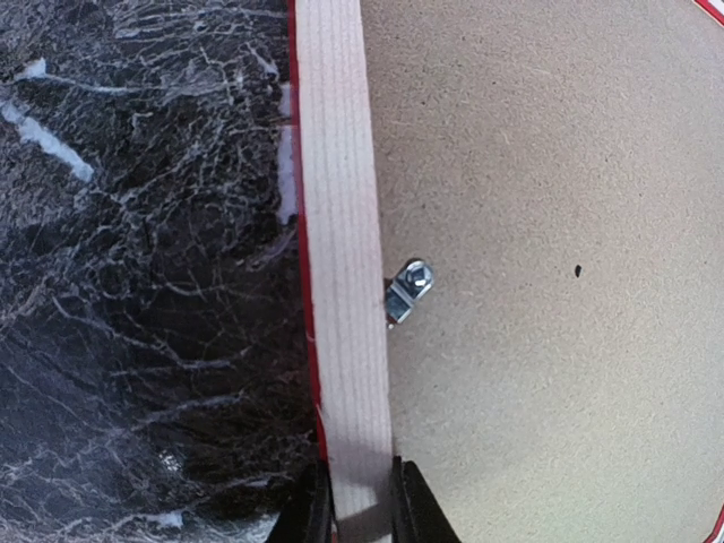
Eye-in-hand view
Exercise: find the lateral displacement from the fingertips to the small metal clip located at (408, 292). 1.1 centimeters to the right
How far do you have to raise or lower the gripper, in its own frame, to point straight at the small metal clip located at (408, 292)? 4.5 centimeters up
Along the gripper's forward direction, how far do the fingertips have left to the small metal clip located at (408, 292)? 2.1 centimeters
